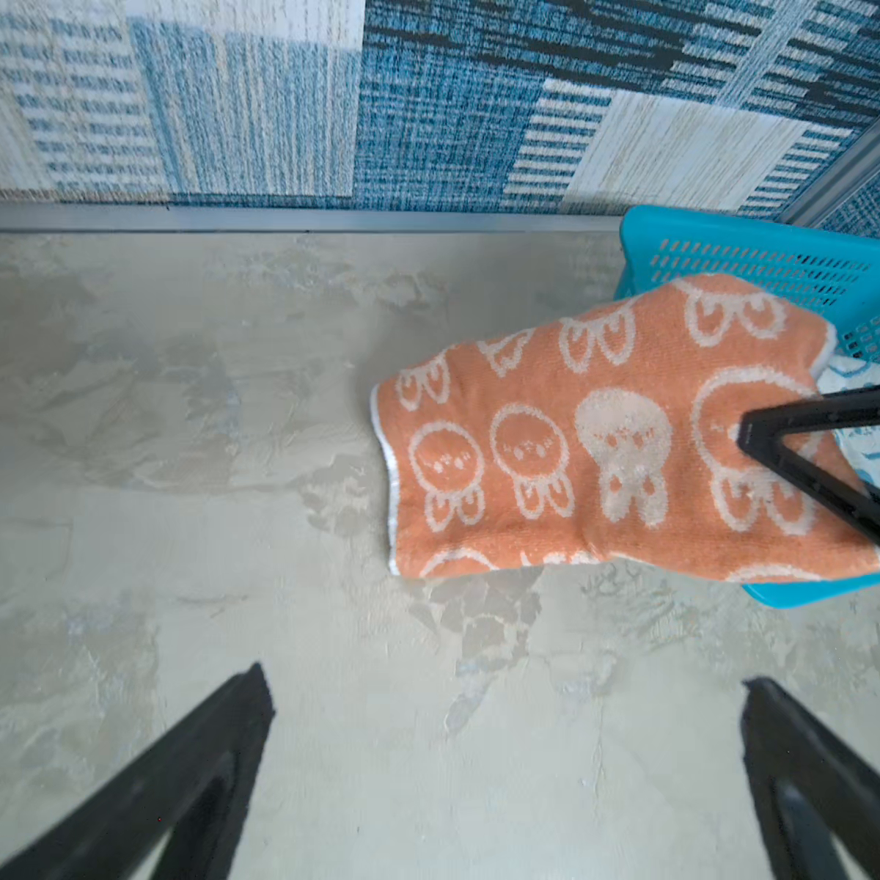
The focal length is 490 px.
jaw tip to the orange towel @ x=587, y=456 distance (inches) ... 6.6
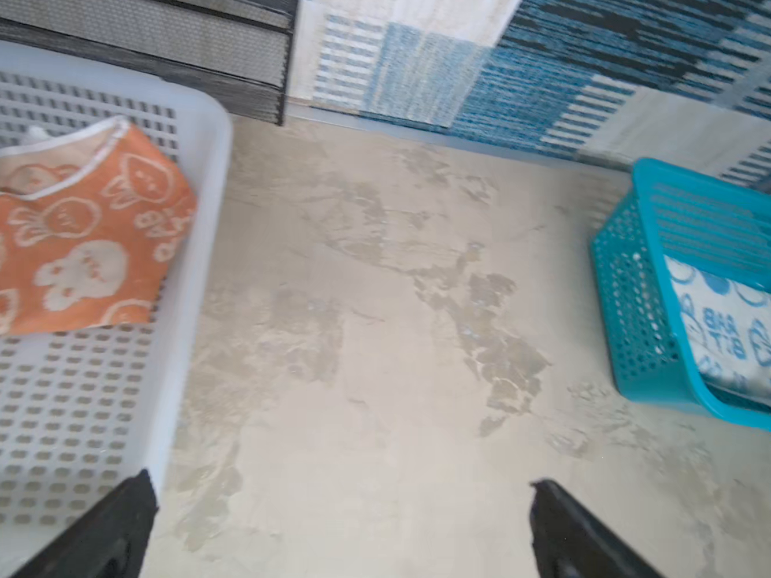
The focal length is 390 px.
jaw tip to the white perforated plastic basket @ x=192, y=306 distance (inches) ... 7.2
